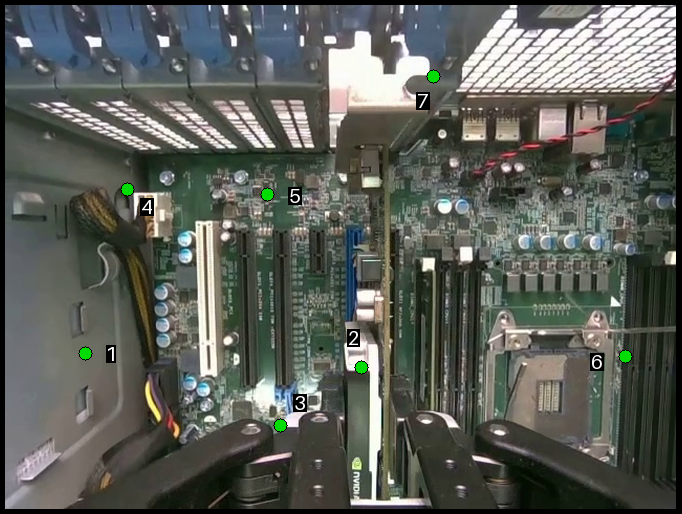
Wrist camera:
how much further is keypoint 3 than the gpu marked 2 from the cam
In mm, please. approx. 109 mm
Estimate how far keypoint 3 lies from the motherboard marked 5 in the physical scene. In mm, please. approx. 136 mm
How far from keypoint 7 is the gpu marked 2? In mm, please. approx. 94 mm
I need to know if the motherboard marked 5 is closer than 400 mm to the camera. yes
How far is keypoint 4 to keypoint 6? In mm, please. approx. 301 mm
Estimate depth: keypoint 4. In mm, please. approx. 224 mm
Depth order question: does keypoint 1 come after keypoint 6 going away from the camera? no
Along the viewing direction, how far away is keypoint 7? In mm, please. approx. 126 mm
